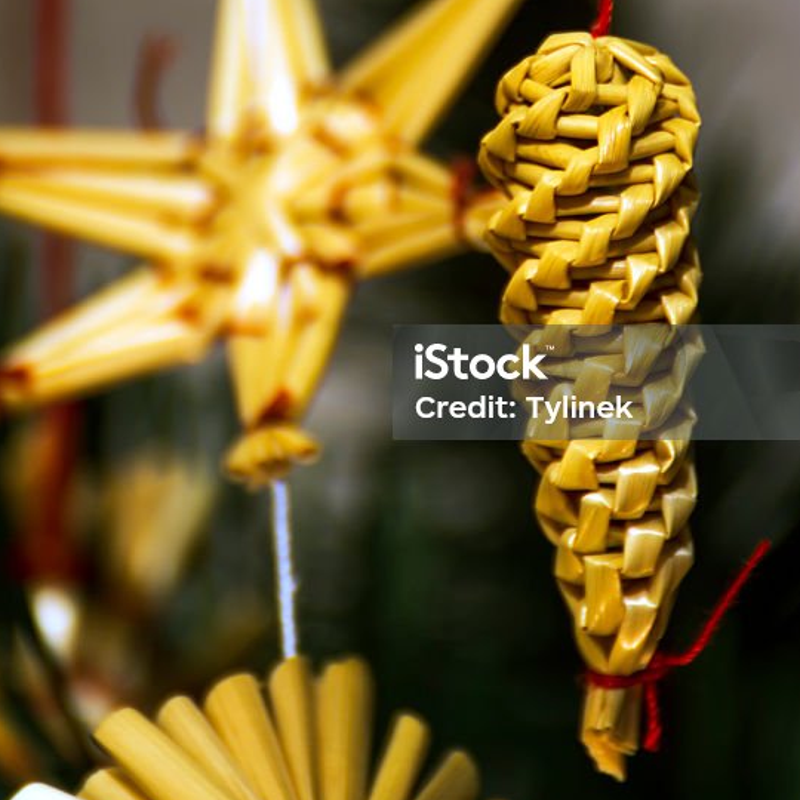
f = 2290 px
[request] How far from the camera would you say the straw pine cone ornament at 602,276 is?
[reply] Estimated at 22cm.
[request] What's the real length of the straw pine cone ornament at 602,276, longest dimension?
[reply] Probably 7cm.
